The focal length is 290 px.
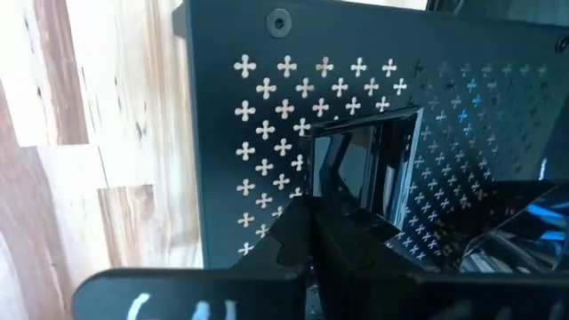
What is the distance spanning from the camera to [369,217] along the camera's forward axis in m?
0.141

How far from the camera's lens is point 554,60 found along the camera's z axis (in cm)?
16.6

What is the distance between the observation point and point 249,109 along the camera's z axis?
0.108 meters

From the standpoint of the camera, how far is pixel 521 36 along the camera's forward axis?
0.487 feet

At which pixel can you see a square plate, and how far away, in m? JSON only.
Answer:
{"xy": [378, 164], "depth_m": 0.142}

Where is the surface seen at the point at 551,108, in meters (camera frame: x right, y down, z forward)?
(0.171, -0.035, 0.184)

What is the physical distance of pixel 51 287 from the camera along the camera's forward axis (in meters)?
0.258

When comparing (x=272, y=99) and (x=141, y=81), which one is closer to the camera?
(x=272, y=99)

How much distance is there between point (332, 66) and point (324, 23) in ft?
0.052

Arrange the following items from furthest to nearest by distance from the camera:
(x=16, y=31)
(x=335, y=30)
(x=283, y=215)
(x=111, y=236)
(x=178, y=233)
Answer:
(x=178, y=233)
(x=111, y=236)
(x=16, y=31)
(x=335, y=30)
(x=283, y=215)

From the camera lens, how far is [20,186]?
22.0 centimetres

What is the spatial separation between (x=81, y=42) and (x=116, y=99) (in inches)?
1.72

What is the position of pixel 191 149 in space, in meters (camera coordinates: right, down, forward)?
(-0.086, -0.012, 0.261)

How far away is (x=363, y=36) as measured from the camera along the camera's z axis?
11.5cm

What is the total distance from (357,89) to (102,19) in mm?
192

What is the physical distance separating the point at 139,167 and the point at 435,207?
233 millimetres

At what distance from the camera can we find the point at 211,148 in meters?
0.108

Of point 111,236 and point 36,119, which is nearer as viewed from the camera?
point 36,119
